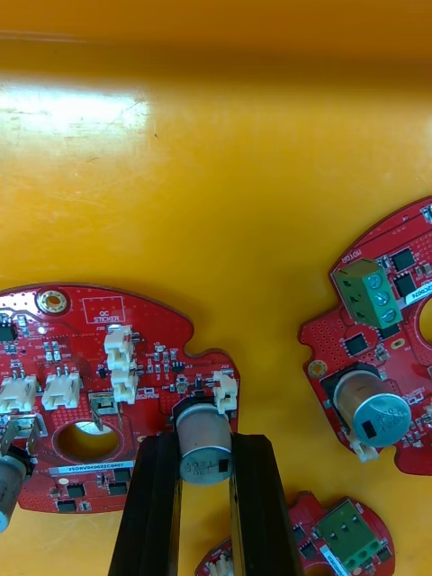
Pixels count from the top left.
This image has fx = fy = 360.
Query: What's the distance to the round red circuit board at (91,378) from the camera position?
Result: Approximately 0.104 m.
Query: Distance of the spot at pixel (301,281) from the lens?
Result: Approximately 0.104 m.
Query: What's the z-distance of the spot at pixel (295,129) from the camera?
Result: Approximately 0.091 m.
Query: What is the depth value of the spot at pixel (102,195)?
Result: Approximately 0.091 m.
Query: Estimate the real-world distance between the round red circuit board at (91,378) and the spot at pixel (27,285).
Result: Approximately 0.032 m.
